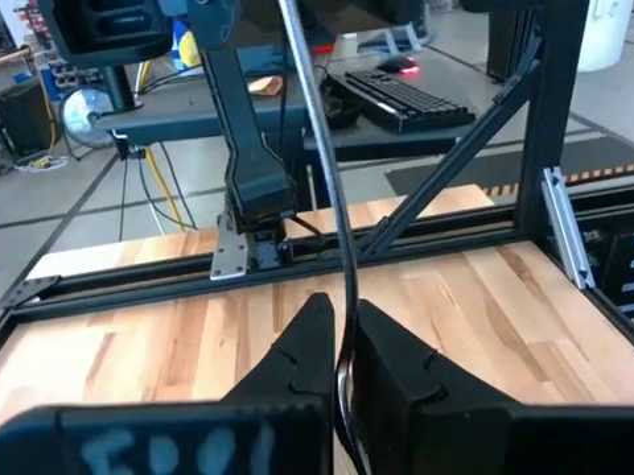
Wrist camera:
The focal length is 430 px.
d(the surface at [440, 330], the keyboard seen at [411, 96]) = 0.57 m.
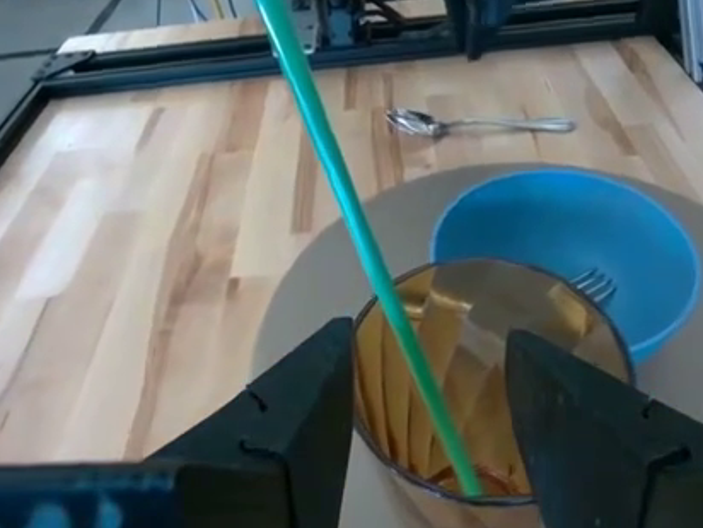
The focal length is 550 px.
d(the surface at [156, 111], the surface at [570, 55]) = 0.47 m.
